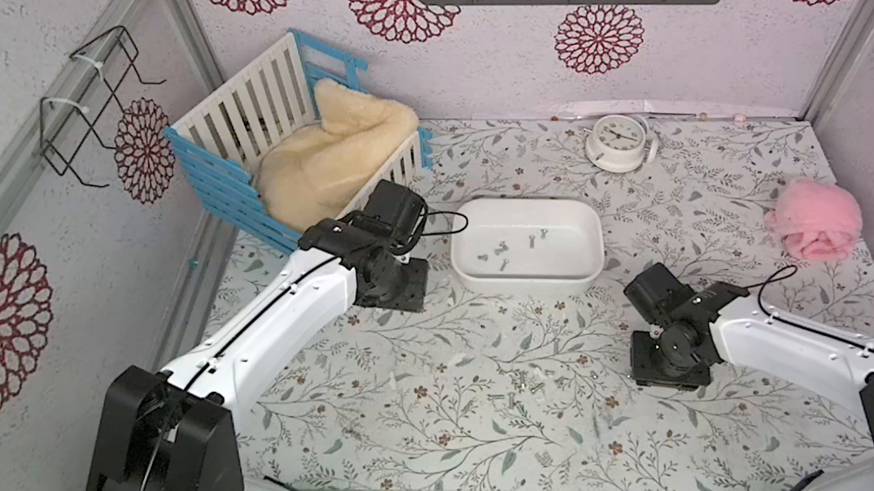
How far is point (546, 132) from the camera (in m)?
1.228
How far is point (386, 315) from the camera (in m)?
0.967
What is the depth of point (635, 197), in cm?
112.0
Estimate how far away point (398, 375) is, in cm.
90.5
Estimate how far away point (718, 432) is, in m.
0.851
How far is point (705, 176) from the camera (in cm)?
115.0
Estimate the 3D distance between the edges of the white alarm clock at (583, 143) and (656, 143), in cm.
13.7
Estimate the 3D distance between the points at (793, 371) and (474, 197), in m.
0.660
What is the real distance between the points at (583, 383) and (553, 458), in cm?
11.7
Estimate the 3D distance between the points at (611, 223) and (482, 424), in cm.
41.6
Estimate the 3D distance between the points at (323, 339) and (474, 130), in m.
0.509
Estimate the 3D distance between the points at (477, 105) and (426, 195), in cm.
24.3
